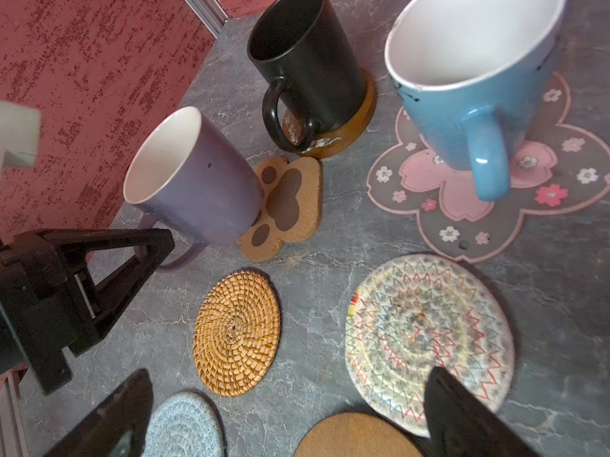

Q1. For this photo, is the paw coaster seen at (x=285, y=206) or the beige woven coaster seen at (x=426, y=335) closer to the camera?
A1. beige woven coaster

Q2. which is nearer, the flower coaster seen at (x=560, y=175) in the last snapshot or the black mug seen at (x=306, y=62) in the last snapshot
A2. flower coaster

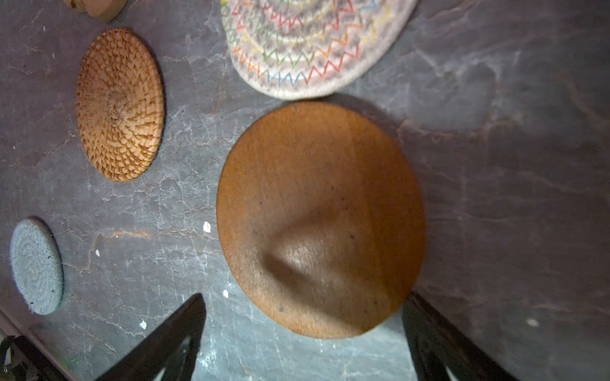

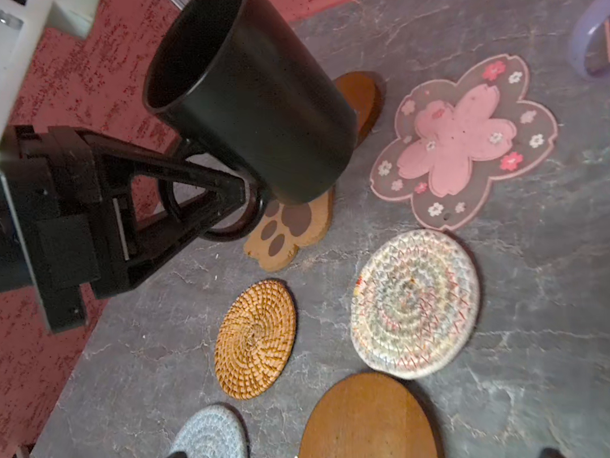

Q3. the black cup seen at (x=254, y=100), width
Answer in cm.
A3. 8.4

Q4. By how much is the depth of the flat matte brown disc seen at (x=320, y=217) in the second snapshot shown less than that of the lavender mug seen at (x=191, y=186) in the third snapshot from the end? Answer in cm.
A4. 11.4

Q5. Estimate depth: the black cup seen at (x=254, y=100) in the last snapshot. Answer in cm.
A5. 18.4

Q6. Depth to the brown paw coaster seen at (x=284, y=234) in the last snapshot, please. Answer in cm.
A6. 39.7

